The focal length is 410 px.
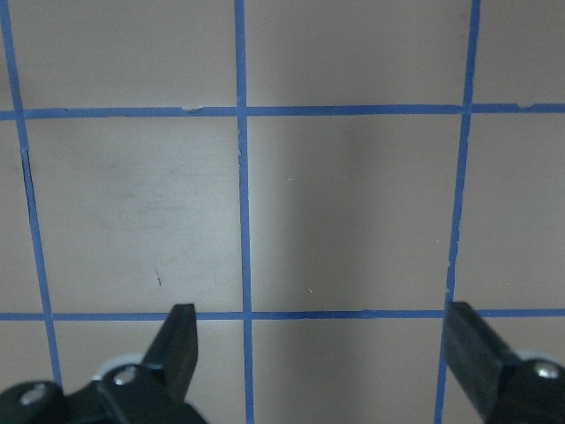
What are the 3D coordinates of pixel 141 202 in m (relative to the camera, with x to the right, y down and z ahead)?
(-0.166, -0.009, 0.463)

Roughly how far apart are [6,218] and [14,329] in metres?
0.140

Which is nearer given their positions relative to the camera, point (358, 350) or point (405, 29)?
point (405, 29)

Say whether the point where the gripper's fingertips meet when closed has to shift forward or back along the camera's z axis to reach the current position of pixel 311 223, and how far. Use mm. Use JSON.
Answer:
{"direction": "forward", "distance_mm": 309}

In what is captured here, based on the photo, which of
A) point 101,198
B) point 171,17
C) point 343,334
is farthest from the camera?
point 343,334

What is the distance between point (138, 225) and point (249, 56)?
0.224m

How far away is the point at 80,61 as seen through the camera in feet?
1.404

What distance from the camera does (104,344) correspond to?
0.503 meters

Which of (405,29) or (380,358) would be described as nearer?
(405,29)

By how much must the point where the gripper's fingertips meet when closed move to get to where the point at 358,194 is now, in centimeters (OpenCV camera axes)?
(6.6, -5.6, 30.1)

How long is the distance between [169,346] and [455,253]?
425 millimetres

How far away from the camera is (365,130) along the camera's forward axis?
1.457 feet

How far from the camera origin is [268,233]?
47.1 centimetres

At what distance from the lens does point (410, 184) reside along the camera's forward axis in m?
0.458

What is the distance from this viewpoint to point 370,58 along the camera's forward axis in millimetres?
427

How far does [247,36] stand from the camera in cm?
42.2

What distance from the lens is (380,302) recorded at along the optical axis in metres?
0.490

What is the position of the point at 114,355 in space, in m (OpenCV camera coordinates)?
(-0.216, 0.178, 0.507)

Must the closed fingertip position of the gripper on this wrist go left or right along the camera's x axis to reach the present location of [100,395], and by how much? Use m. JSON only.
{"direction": "left", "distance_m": 0.054}

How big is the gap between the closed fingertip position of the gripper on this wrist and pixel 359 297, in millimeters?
343

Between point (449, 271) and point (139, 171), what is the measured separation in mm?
371

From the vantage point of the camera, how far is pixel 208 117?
441 millimetres

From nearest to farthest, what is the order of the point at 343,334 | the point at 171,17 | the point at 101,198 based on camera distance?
the point at 171,17 → the point at 101,198 → the point at 343,334

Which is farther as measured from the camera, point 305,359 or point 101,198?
point 305,359

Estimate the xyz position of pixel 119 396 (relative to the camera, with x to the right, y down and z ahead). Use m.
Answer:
(-0.038, 0.041, 0.092)

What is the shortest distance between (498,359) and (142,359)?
0.094m

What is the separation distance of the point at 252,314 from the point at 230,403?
0.413 feet
